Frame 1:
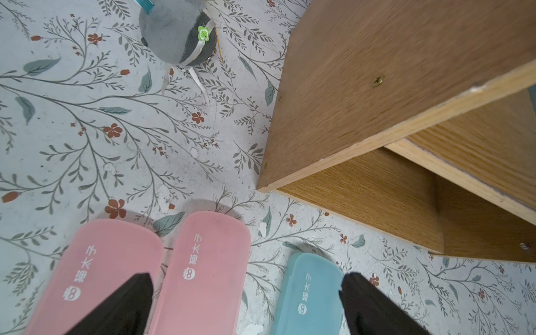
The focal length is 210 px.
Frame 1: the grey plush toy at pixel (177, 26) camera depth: 0.198 m
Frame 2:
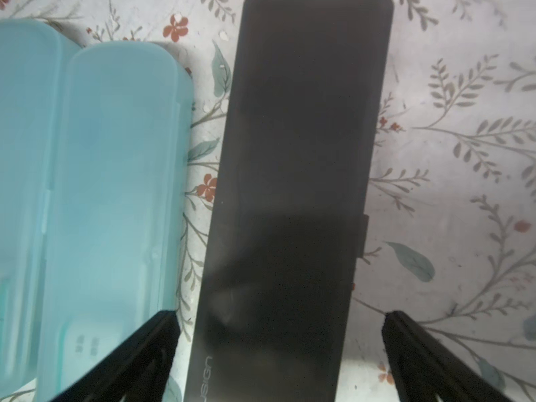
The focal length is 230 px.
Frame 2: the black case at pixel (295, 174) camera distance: 0.113 m
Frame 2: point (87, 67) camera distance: 0.143 m
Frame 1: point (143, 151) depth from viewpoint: 0.213 m
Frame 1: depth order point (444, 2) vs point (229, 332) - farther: point (229, 332)
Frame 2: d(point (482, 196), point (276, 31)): 0.130 m
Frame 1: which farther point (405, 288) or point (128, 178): point (405, 288)
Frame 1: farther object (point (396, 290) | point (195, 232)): point (396, 290)
